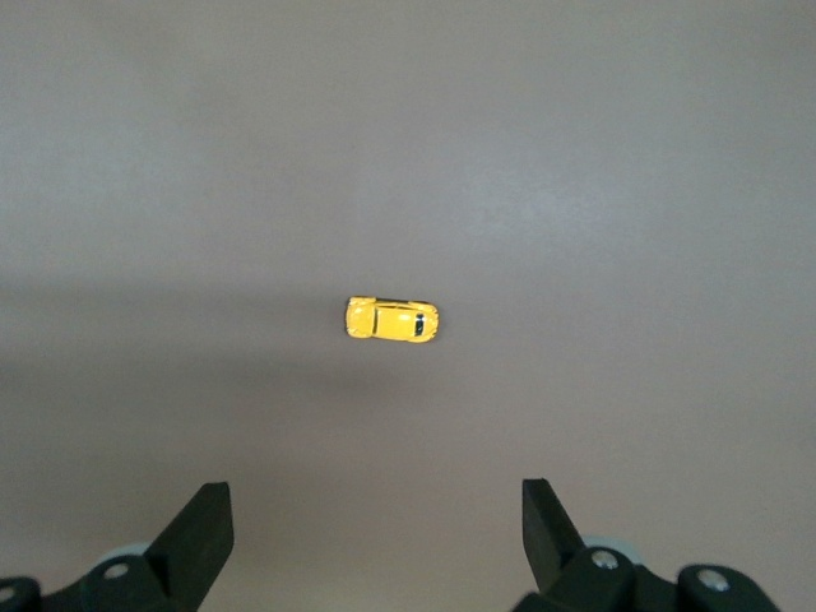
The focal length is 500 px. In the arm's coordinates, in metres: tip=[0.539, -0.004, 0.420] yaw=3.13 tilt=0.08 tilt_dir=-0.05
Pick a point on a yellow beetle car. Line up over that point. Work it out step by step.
Yellow beetle car: pixel (372, 318)
Going straight down, the gripper lands at: (426, 322)
Offset right in the image ≈ -0.059 m
Offset up in the image ≈ 0.005 m
Image right, in the arm's axes = (cos(yaw), sin(yaw)) = (cos(3.13), sin(3.13)) = (-1.000, 0.012)
Image up, in the arm's axes = (-sin(yaw), cos(yaw)) = (-0.012, -1.000)
Move = offset right × image right + offset up × image up = -0.059 × (-1.000, 0.012) + 0.005 × (-0.012, -1.000) = (0.059, -0.006) m
Target = tip + move = (0.539, -0.004) + (0.059, -0.006) = (0.598, -0.010) m
Length of the move = √(0.059² + (-0.006)²) = 0.059 m
Lined up already (within 0.02 m)? 0.059 ≥ 0.02, so no
